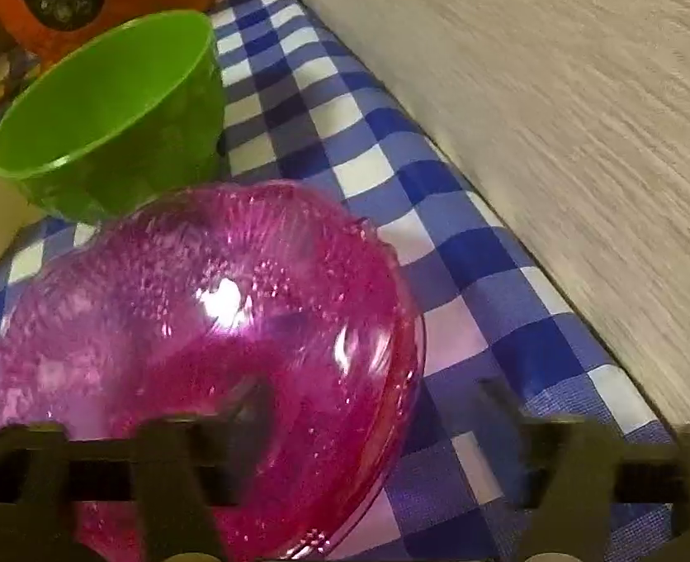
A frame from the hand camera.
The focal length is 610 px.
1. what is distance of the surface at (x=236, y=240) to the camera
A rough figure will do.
About 267 millimeters.
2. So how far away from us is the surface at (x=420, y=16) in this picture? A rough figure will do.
About 256 millimeters.
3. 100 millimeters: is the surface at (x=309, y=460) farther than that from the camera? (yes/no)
Yes.
